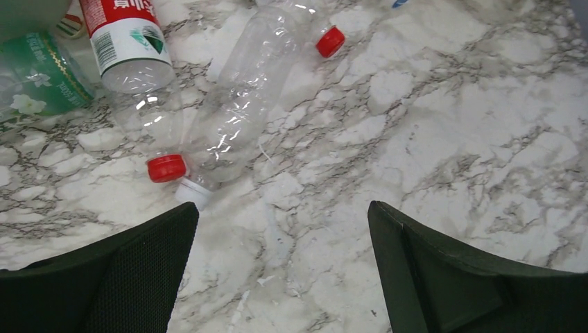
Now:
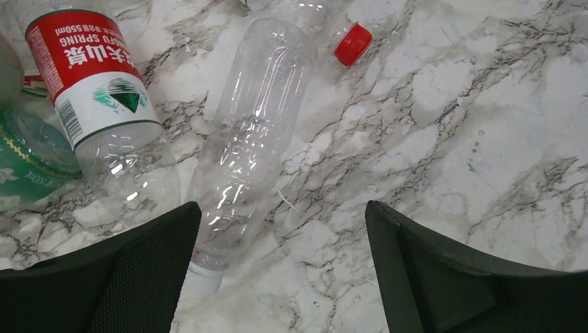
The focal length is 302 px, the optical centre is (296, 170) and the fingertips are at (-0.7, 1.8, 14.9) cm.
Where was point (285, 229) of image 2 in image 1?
[261, 176]
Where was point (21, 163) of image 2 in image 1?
[58, 73]
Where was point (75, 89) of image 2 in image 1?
[116, 25]
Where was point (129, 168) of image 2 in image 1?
[137, 105]
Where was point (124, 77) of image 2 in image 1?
[154, 26]
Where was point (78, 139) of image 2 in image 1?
[111, 64]
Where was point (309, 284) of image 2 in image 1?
[276, 224]
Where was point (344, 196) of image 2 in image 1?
[311, 157]
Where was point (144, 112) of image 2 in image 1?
[166, 57]
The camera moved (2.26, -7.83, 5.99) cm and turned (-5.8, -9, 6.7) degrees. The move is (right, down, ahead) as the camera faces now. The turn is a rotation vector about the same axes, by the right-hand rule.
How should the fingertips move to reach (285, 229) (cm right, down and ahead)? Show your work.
Same point in image 1: (261, 176)
Lens distortion: small
Corrected for the turn = (261, 176) rotated by (5.8, 9, -6.7) degrees = (308, 147)
Shift in y = 147 - 229 = -82 px
Pixels from centre = 147 - 170 = -23 px
Depth = (focal length * move down - pixels from centre * move ahead) / shift = (302 * (-7.83) - (-23) * 5.99) / (-82) = (-2364.66 - (-137.77)) / (-82) = -2226.89 / (-82) = 27.2 cm
Right of the camera = (x - centre x) * depth / focal length = (285 - 296) * 27.2 / 302 = -1.0 cm
Down from the camera = (y - centre y) * depth / focal length = (229 - 170) * 27.2 / 302 = 5.3 cm
From the fingertips = (right, down, depth) - fingertips = (-1.0, 5.3, 27.2) - (-0.7, 1.8, 14.9) = (-0.3, 3.5, 12.3) cm
Between the fingers? no
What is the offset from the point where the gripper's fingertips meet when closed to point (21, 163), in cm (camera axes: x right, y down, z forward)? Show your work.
Same point in image 1: (58, 73)
Lens distortion: small
Corrected for the turn = (58, 73) rotated by (5.8, 9, -6.7) degrees = (111, 75)
Shift in x = 111 - 21 = 90 px
Pixels from centre = 111 - 296 = -185 px
Depth = (focal length * move right - pixels from centre * move ahead) / shift = (302 * 2.26 - (-185) * 5.99) / 90 = (682.52 - (-1108.15)) / 90 = 1790.67 / 90 = 19.9 cm
Right of the camera ≈ -18.4 cm
Down from the camera ≈ -0.5 cm
From the fingertips = (right, down, depth) - fingertips = (-18.4, -0.5, 19.9) - (-0.7, 1.8, 14.9) = (-17.7, -2.3, 5.0) cm
Between the fingers? no
